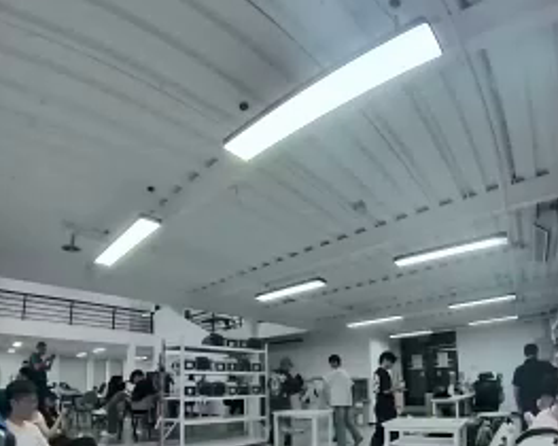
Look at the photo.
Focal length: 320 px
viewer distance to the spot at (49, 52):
1.55 meters
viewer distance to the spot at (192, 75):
1.89 meters
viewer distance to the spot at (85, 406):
3.94 meters
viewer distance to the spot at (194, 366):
4.42 meters
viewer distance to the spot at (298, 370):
5.16 meters
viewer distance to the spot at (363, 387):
5.18 meters
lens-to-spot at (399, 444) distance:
2.82 meters
